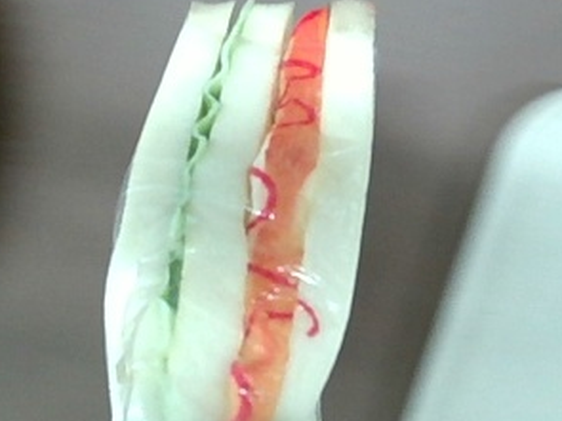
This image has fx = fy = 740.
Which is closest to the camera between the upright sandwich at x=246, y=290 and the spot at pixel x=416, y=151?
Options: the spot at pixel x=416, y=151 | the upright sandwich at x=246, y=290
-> the upright sandwich at x=246, y=290
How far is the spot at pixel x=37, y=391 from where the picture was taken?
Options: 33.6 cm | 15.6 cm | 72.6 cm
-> 33.6 cm
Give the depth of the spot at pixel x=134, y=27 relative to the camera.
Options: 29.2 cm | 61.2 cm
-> 29.2 cm
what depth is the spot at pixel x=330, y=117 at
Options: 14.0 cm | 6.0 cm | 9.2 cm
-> 14.0 cm
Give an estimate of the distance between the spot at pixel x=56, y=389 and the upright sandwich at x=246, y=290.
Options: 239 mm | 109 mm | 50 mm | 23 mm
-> 239 mm
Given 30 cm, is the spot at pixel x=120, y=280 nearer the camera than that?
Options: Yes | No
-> Yes
